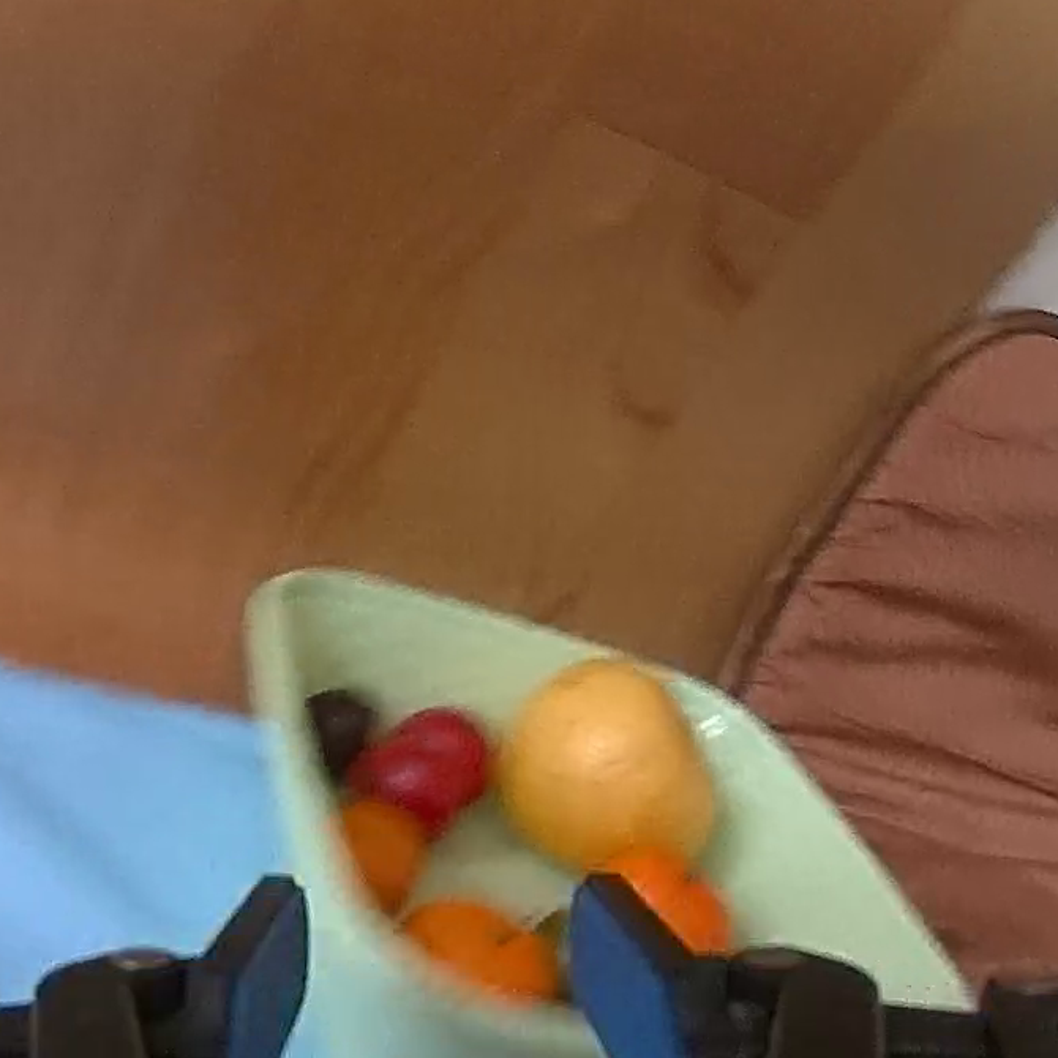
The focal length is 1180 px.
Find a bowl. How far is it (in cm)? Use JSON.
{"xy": [444, 1052], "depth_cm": 20.9}
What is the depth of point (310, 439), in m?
0.351
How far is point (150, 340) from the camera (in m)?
0.316
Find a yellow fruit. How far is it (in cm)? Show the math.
Pixel: (602, 768)
Endpoints: (505, 810), (693, 740)
Span in the image = √((693 − 505)² + (810 − 740)²) = 201 px
Real span ≈ 5.5 cm
Depth = focal length × real span / span in the image = 1180 × 5.5 / 201 = 32.3 cm
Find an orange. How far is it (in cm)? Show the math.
Pixel: (382, 839)
Endpoints: (361, 799), (411, 887)
Span in the image = √((411 − 361)² + (887 − 799)²) = 101 px
Real span ≈ 2.3 cm
Depth = focal length × real span / span in the image = 1180 × 2.3 / 101 = 26.9 cm
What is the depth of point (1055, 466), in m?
0.419
